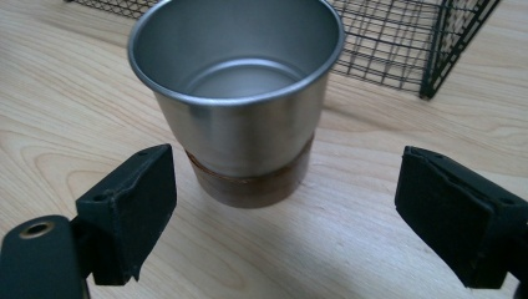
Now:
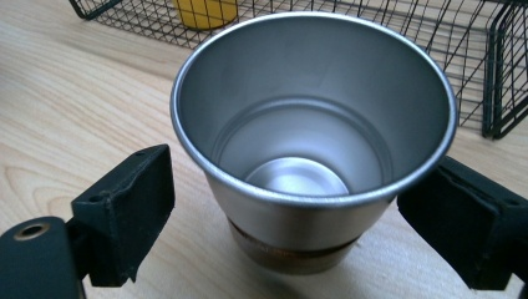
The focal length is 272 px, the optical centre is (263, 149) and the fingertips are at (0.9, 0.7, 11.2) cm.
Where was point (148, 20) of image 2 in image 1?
[127, 1]
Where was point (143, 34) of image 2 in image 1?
[122, 14]
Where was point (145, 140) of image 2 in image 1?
[122, 105]
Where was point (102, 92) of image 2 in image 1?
[84, 66]
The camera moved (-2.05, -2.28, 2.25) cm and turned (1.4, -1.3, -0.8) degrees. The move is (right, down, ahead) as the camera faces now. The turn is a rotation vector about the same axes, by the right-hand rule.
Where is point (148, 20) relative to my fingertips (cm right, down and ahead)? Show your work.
Match in image 1: (127, 1)
Lens distortion: small
Corrected for the turn = (127, 1) rotated by (-1.4, 1.3, 0.8) degrees = (138, 9)
Parallax in y = 9 - 20 = -11 px
Pixels from centre = 9 - 149 = -140 px
Depth = (focal length * move down - pixels from centre * move ahead) / parallax = (272 * (-2.28) - (-140) * 2.25) / (-11) = (-620.16 - (-315)) / (-11) = -305.16 / (-11) = 27.7 cm
Right of the camera: about -11.8 cm
Down from the camera: about -13.3 cm
Offset = (right, down, depth) - fingertips = (-11.8, -13.3, 27.7) - (0.9, 0.7, 11.2) = (-12.7, -14.0, 16.5) cm
Is that point where the fingertips would close? no
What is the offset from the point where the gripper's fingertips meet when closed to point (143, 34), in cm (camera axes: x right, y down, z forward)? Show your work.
Match in image 1: (122, 14)
Lens distortion: small, but the point shifts too little to triangulate reliably
Depth by eye: about 25.4 cm
Right of the camera: about -11.3 cm
Down from the camera: about -10.9 cm
Offset = (right, down, depth) - fingertips = (-11.3, -10.9, 25.4) - (0.9, 0.7, 11.2) = (-12.2, -11.6, 14.2) cm
Is that point where the fingertips would close? no
